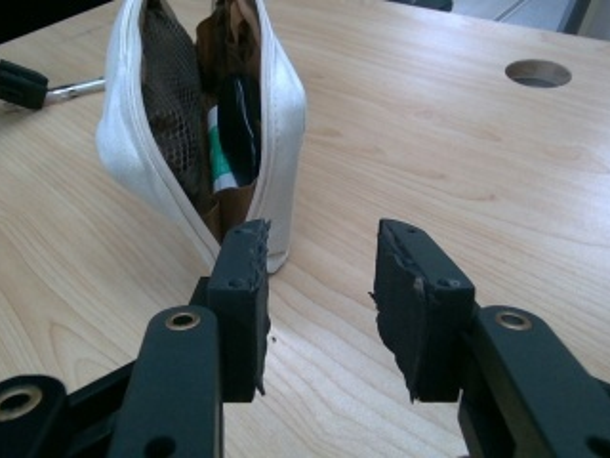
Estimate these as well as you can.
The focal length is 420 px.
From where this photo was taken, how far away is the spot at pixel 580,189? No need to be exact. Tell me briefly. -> Its depth is about 25 cm.
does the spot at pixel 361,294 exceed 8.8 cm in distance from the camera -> Yes.
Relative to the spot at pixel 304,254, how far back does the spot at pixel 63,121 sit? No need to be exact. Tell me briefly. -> About 12 cm further away.
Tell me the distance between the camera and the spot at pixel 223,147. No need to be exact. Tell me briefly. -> 25 cm or so.
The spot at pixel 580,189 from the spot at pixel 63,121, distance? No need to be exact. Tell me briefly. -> That's roughly 40 cm.
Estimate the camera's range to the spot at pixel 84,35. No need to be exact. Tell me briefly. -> That's 50 cm.
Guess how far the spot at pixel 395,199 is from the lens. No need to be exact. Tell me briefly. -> It's about 26 cm away.
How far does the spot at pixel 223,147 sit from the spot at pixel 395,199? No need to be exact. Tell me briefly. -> approx 11 cm
